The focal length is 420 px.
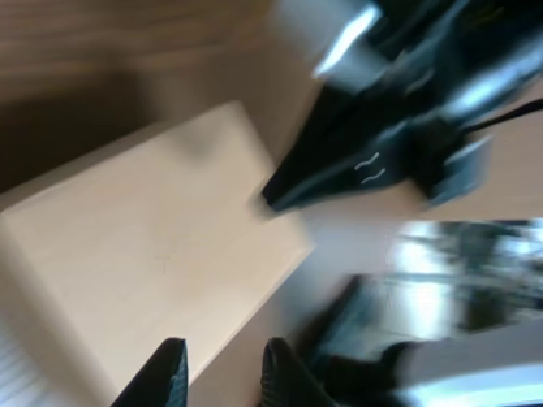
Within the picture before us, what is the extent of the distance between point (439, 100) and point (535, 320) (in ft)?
0.910

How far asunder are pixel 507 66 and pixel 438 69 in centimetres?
2.9

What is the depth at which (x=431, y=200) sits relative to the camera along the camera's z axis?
9.27 inches

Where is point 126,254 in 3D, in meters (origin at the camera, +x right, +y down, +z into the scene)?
(-0.082, 0.029, 0.230)

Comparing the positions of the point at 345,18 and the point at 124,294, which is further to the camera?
the point at 124,294

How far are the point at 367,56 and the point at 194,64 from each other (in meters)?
0.313

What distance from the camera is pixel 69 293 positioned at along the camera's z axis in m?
0.202

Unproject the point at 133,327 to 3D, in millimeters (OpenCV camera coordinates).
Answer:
(-75, 67, 222)

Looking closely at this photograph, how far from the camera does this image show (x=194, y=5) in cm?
44.5

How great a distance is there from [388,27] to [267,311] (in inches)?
16.34

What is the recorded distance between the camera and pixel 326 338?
60.2 cm

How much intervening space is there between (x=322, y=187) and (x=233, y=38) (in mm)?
323

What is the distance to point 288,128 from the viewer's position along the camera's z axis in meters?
0.581

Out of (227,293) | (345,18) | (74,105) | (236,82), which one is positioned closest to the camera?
(345,18)

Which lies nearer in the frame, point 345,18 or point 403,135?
point 345,18

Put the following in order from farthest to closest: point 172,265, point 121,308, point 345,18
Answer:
point 172,265, point 121,308, point 345,18

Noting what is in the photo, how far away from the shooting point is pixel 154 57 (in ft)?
1.298

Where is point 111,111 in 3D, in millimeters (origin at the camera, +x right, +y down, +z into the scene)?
(-139, -80, 354)

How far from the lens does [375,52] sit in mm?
166

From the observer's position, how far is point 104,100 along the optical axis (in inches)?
13.72

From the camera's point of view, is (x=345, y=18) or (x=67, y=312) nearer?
(x=345, y=18)

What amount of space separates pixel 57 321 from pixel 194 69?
316mm

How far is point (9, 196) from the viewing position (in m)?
0.280
